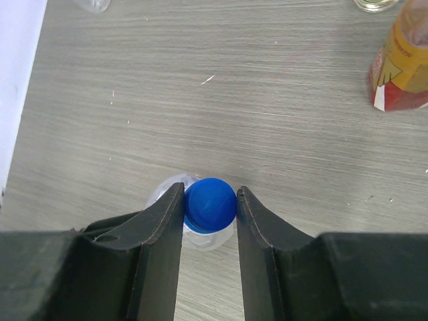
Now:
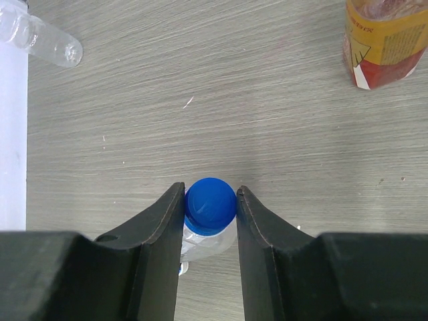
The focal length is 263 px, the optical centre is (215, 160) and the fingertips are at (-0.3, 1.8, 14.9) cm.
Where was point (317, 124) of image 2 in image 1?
[326, 131]
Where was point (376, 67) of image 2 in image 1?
[399, 91]
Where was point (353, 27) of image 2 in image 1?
[393, 48]
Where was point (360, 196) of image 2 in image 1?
[348, 207]
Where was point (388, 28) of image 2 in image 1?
[426, 57]
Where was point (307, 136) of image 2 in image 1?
[314, 140]
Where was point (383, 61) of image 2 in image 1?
[407, 87]
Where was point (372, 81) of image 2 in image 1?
[389, 103]
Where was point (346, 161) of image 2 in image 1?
[344, 171]
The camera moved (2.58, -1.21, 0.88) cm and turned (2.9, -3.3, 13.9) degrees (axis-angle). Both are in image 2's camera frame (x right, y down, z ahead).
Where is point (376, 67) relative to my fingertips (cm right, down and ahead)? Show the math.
Match in image 1: (399, 91)
Lens distortion: small
Corrected for the turn = (399, 91) rotated by (-2.9, 3.3, -13.9) degrees = (398, 58)
Shift in x = 398 − 376 = 22 px
Pixels from centre = 398 − 215 = 183 px
Depth = (focal length × move right − pixels from centre × move ahead) ÷ shift = (263 × 2.58 − 183 × 0.88) ÷ 22 = (678.54 − 161.04) ÷ 22 = 517.5 ÷ 22 = 23.5 cm
Right of the camera ≈ 14.7 cm
Down from the camera ≈ -8.4 cm
From the fingertips = (right, down, depth) − fingertips = (14.7, -8.4, 23.5) − (-0.3, 1.8, 14.9) = (15.0, -10.2, 8.6) cm
If I closed now, would that point be between the fingertips? no
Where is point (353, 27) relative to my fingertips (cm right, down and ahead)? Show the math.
Match in image 1: (393, 48)
Lens distortion: small
Corrected for the turn = (393, 48) rotated by (-2.9, 3.3, -13.9) degrees = (380, 18)
Shift in x = 380 − 353 = 27 px
Pixels from centre = 380 − 215 = 165 px
Depth = (focal length × move right − pixels from centre × move ahead) ÷ shift = (263 × 2.58 − 165 × 0.88) ÷ 27 = (678.54 − 145.2) ÷ 27 = 533.34 ÷ 27 = 19.8 cm
Right of the camera ≈ 10.6 cm
Down from the camera ≈ -10.1 cm
From the fingertips = (right, down, depth) − fingertips = (10.6, -10.1, 19.8) − (-0.3, 1.8, 14.9) = (10.9, -11.9, 4.9) cm
If I closed now, would that point be between the fingertips? no
